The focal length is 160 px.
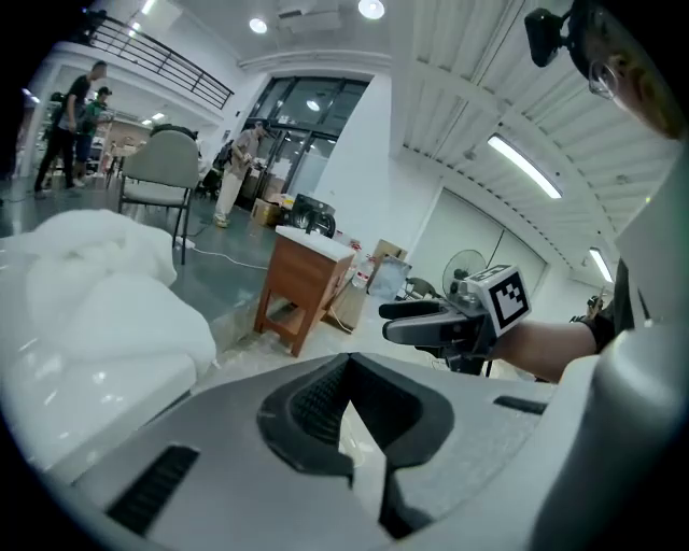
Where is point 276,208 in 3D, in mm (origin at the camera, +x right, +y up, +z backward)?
(-1485, 1374, -3175)

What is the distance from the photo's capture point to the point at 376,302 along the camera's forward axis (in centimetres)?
273.3

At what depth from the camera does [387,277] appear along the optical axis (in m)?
2.856

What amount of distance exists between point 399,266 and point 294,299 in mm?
2232

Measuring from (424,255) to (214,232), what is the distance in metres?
3.600

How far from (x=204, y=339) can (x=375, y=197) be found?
11.567 feet

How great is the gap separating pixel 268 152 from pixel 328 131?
1.800 m

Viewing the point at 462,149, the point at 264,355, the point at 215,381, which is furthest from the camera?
the point at 462,149

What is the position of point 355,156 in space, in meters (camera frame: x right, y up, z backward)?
(0.206, 2.491, -3.051)

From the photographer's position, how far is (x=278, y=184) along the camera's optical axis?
3.817m

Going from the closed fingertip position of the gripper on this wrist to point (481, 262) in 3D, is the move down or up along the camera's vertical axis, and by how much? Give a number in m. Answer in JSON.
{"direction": "up", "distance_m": 0.204}

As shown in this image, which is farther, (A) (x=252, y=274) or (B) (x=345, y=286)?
(B) (x=345, y=286)

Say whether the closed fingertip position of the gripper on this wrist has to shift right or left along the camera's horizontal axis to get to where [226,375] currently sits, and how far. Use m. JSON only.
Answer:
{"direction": "left", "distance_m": 0.671}

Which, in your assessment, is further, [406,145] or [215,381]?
[406,145]

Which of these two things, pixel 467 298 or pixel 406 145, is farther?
pixel 406 145

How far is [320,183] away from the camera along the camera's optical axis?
330.4 centimetres

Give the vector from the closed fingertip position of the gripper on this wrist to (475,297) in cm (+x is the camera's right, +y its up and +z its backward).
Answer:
(15.5, 2.2, -6.4)

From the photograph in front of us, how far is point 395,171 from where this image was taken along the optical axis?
9.750 feet

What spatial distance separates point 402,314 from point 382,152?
12.450 ft

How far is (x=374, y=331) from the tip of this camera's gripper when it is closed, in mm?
1886

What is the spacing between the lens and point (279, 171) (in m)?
3.757

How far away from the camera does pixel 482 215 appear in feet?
9.284

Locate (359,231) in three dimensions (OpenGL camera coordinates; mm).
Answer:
(271, 861, -3358)

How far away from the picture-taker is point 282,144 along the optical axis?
3.595 meters

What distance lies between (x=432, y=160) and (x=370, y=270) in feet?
8.698

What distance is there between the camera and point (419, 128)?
2.008m

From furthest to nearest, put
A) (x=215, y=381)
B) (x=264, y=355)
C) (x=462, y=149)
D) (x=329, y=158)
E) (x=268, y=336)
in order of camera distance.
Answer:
(x=329, y=158) → (x=462, y=149) → (x=268, y=336) → (x=264, y=355) → (x=215, y=381)
